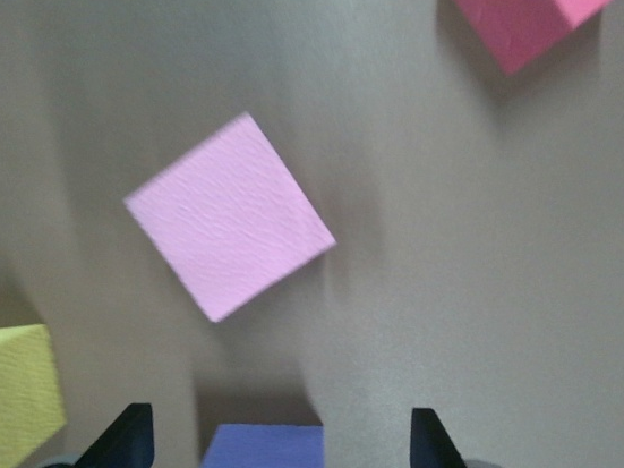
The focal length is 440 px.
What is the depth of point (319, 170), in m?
0.231
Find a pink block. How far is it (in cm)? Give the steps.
Pixel: (228, 214)
Edge pixels: (184, 155), (274, 283)
Apparent span = √((274 - 184)² + (283 - 155)²) = 156 px
Physical span ≈ 6.0 cm
Depth = focal length · physical span / apparent span = 440 · 6.0 / 156 = 16.9 cm
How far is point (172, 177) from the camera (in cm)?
16.7
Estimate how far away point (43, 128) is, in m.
0.229
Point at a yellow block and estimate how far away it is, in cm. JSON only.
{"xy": [3, 401], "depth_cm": 20.3}
